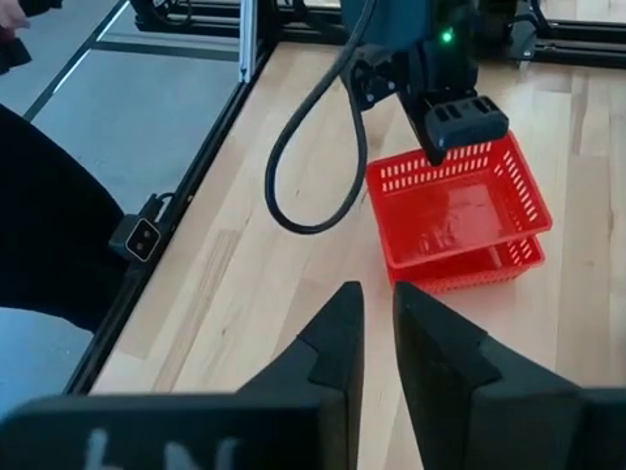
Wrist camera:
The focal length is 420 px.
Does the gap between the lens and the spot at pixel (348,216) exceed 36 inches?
no
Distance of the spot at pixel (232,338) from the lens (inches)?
~19.0 inches
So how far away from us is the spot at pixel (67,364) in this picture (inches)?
~55.5 inches
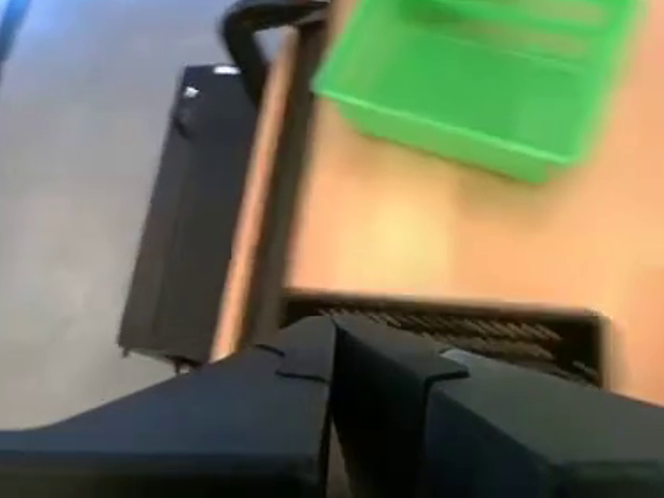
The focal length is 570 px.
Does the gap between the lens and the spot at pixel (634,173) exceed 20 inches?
no
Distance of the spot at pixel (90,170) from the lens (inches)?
~58.8 inches
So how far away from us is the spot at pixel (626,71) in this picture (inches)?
~16.4 inches
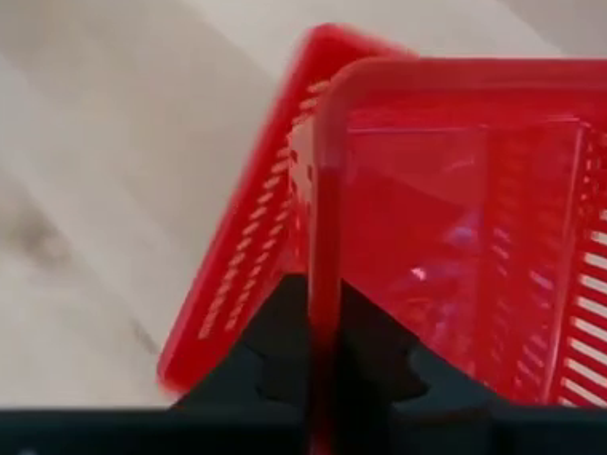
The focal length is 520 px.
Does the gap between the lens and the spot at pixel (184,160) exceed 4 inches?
yes
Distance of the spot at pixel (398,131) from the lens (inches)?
~7.1 inches
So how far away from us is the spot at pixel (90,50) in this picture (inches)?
~10.9 inches
